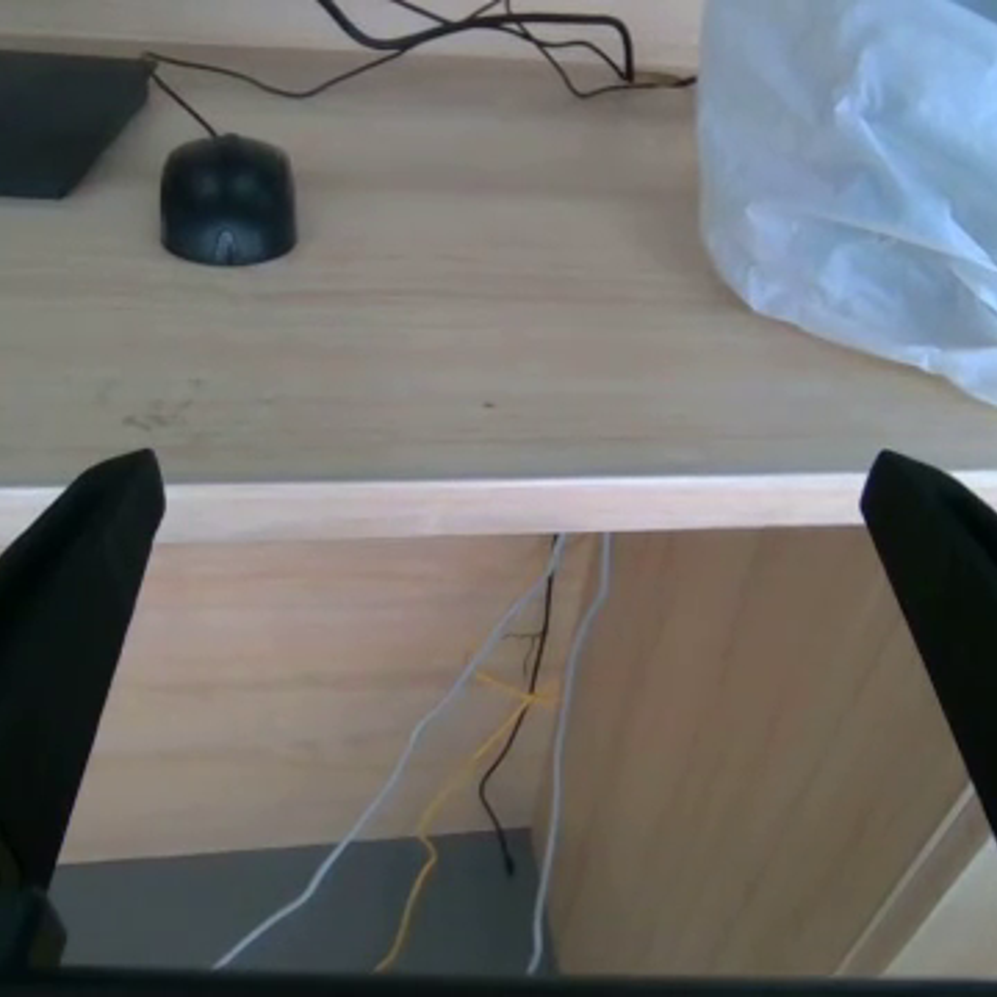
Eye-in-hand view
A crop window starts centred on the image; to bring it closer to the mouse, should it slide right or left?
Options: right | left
left
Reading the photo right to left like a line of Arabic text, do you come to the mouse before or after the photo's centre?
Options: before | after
after
